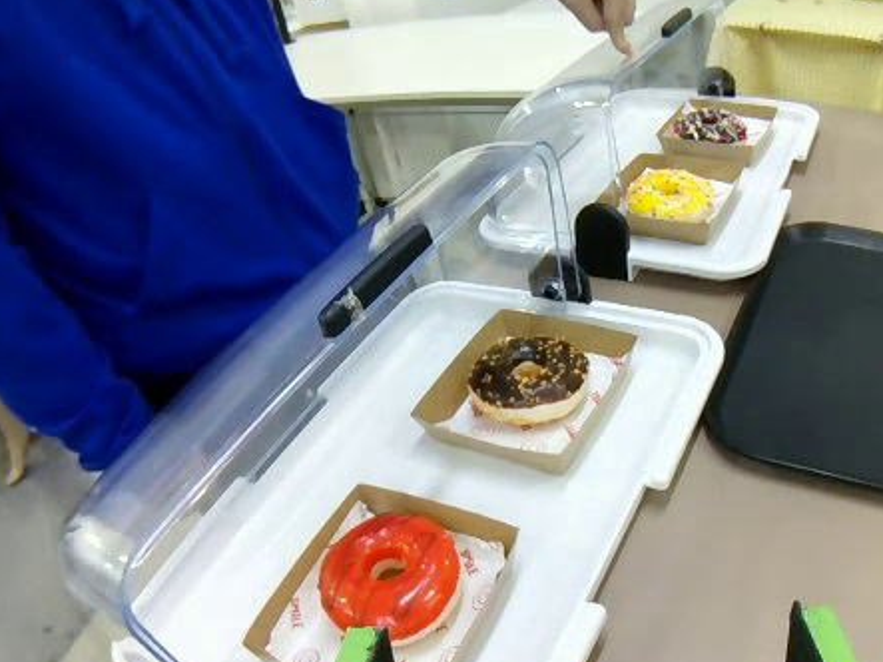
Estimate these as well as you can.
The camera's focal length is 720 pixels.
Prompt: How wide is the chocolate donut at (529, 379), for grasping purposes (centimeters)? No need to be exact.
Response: My estimate is 9 cm.

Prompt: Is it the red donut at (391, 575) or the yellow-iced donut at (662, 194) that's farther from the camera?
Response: The yellow-iced donut is the farther one.

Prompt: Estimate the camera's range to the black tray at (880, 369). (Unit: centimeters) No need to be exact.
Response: Around 56 cm.

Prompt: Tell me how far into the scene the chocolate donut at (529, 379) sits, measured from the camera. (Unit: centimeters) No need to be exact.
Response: Maybe 56 cm.

